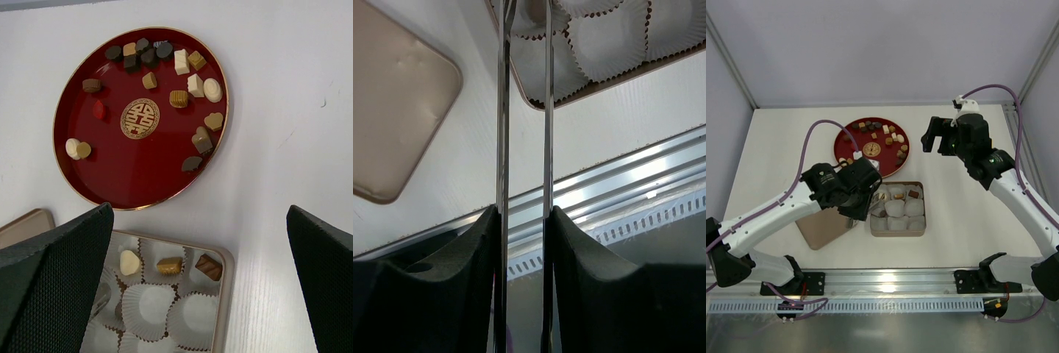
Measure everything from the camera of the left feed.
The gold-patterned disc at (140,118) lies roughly 34.9 cm from the fingertips.
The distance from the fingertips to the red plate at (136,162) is 31.8 cm.
